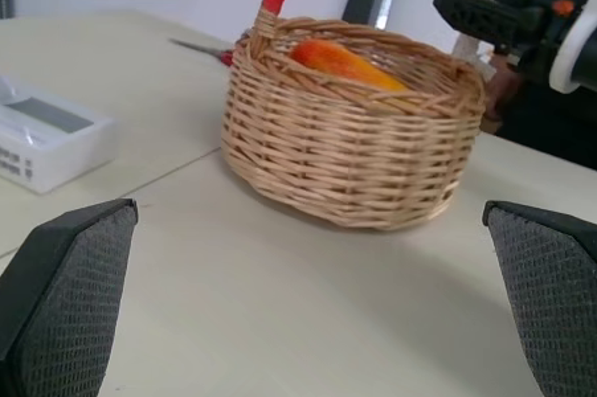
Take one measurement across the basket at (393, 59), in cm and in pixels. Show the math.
Real size ≈ 16.7 cm
Endpoints: (260, 6), (484, 95)
Apparent size = sqrt((484 - 260)^2 + (95 - 6)^2) = 241 px
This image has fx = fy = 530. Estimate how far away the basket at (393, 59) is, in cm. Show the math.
Depth = focal length * real size / apparent size = 530 * 16.7 / 241 = 36.7 cm
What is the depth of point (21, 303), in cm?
6.3
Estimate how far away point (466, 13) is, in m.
0.385
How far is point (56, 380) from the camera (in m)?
0.067
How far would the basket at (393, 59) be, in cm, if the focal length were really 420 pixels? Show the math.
Depth = focal length * real size / apparent size = 420 * 16.7 / 241 = 29.1 cm
